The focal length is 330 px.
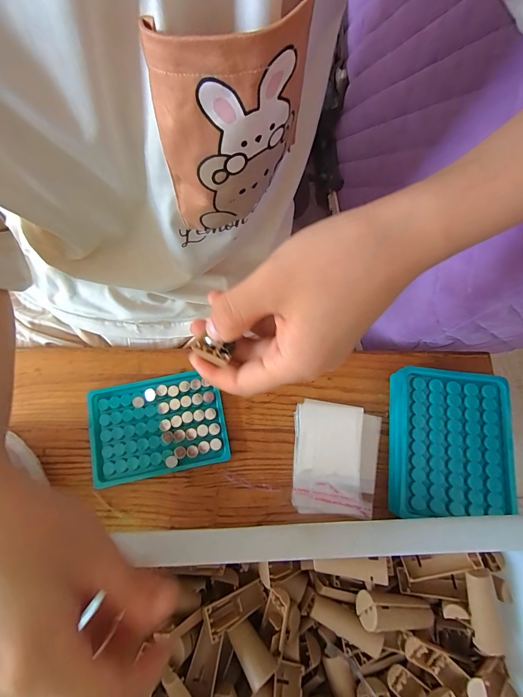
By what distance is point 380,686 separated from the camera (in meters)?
0.221

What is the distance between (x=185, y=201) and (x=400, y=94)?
0.254m

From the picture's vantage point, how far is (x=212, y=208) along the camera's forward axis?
0.216 m

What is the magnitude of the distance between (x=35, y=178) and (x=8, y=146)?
0.89 inches

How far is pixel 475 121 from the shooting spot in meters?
0.241

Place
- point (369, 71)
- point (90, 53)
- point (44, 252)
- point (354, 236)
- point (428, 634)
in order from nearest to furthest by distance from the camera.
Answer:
point (354, 236) → point (90, 53) → point (428, 634) → point (44, 252) → point (369, 71)

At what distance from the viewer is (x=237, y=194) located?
0.210 m

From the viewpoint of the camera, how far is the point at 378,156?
1.170ft

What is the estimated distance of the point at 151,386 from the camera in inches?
13.22

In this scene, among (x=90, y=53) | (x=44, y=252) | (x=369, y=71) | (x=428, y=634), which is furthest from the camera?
(x=369, y=71)

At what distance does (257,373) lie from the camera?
0.158 meters

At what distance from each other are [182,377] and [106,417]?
8.5 cm

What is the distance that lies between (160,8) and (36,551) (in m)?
0.228

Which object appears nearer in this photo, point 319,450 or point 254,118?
point 254,118

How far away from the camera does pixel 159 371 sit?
1.137ft

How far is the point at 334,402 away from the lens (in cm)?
33.5

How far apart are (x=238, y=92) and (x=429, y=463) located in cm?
30.0

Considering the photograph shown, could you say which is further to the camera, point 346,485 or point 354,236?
point 346,485

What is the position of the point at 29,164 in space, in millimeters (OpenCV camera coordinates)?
(-140, -111, 196)

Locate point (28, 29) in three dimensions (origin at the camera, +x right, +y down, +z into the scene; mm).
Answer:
(-104, -143, 145)

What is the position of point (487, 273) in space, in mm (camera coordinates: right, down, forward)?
(169, -56, 243)

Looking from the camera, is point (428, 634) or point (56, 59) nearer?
point (56, 59)

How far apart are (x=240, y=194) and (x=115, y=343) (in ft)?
0.771
